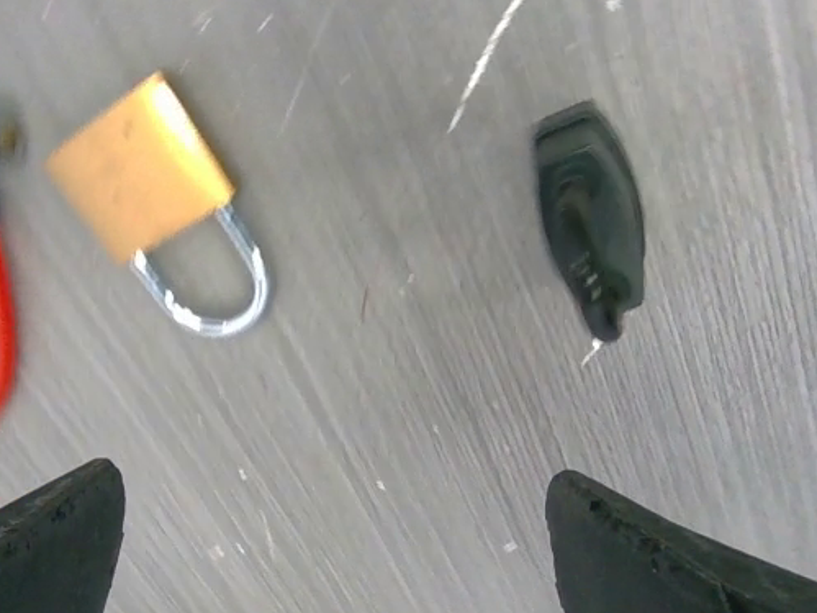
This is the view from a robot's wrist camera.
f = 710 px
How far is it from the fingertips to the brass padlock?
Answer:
approx. 6.9in
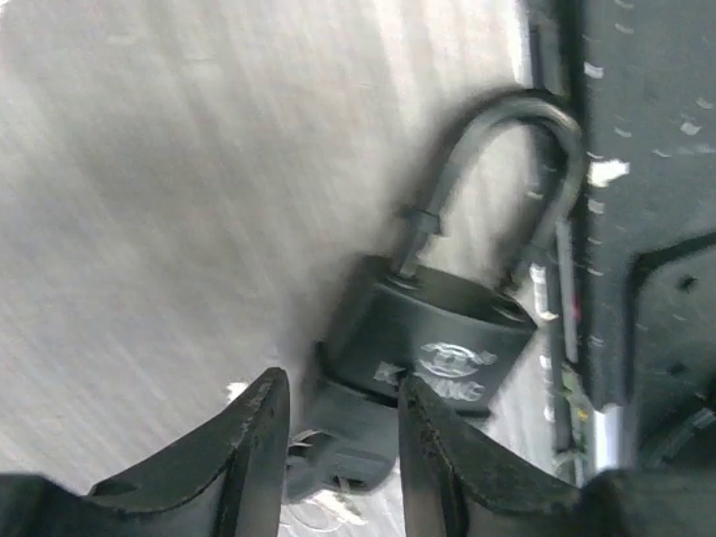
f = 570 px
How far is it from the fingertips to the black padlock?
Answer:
approx. 1.1in
